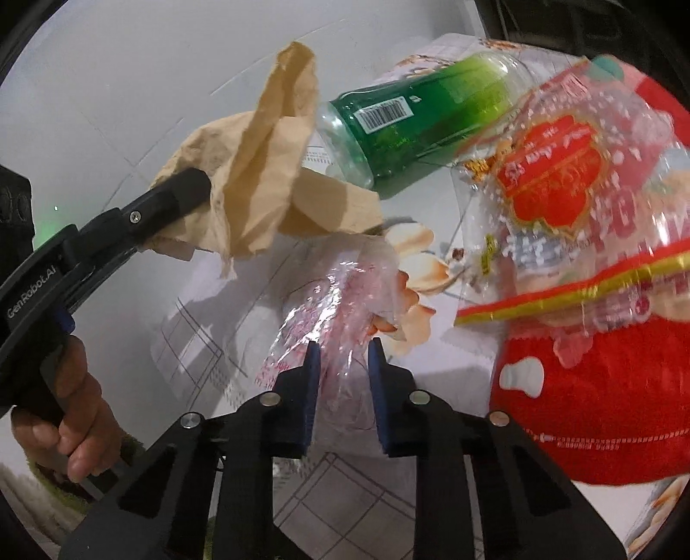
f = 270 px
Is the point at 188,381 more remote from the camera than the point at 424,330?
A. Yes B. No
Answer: A
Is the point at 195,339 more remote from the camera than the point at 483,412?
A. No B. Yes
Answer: B
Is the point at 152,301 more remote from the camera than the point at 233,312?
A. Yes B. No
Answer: A
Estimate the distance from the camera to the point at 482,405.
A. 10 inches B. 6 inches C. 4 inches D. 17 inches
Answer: C
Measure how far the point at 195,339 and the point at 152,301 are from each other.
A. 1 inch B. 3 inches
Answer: B
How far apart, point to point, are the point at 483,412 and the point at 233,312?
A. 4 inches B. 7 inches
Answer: B
